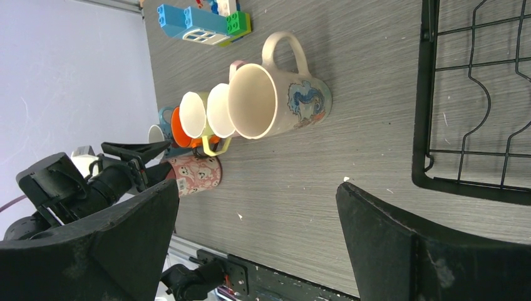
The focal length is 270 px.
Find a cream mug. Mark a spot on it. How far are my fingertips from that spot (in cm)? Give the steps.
Where the fingertips would meet: at (256, 186), depth: about 14.9 cm
Cream mug: at (279, 98), depth: about 31.1 cm
Forward = object depth - fingertip depth = 31.1 - 14.9 = 16.2 cm
Right of the fingertips: about 2.3 cm
Down from the fingertips: about -8.1 cm
Distance = sqrt(forward^2 + right^2 + down^2) = sqrt(16.2^2 + 2.3^2 + (-8.1)^2) = 18.3 cm
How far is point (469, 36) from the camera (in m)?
0.288
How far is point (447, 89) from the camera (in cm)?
30.8
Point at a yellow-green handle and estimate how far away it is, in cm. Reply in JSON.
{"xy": [209, 152], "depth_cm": 48.7}
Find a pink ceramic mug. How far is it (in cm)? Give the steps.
Location: (196, 172)
Edges: (189, 155), (197, 191)
Size in pixels = sqrt((197 - 189)^2 + (191 - 155)^2) = 37 px
Actual size: about 8.1 cm
Depth = focal length * actual size / size in pixels = 270 * 8.1 / 37 = 59.1 cm
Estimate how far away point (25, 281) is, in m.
0.055
